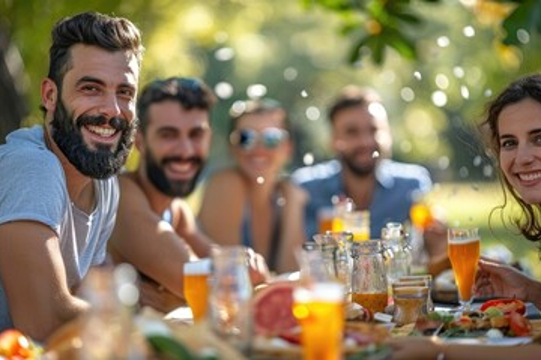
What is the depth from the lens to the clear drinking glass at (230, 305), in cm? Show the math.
Edges: (239, 246), (239, 351)
Physical size parallel to the image plane ~ 25.1 cm
Size in the image = 351 - 246 = 105 px
Focal length ~ 1140 px
Distance = focal length * physical size / size in the image = 1140 * 25.1 / 105 = 272.5 cm
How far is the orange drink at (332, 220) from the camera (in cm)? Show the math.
Edges: (324, 207), (324, 233)
Physical size parallel to the image plane ~ 14.5 cm
Size in the image = 233 - 207 = 26 px
Distance = focal length * physical size / size in the image = 1140 * 14.5 / 26 = 635.8 cm
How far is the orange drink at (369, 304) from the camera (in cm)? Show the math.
Edges: (352, 300), (387, 300)
Physical size parallel to the image plane ~ 13.0 cm
Size in the image = 387 - 352 = 35 px
Distance = focal length * physical size / size in the image = 1140 * 13.0 / 35 = 423.4 cm
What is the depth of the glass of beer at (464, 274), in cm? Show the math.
Edges: (464, 228), (464, 310)
Physical size parallel to the image plane ~ 31.0 cm
Size in the image = 310 - 228 = 82 px
Distance = focal length * physical size / size in the image = 1140 * 31.0 / 82 = 431.0 cm
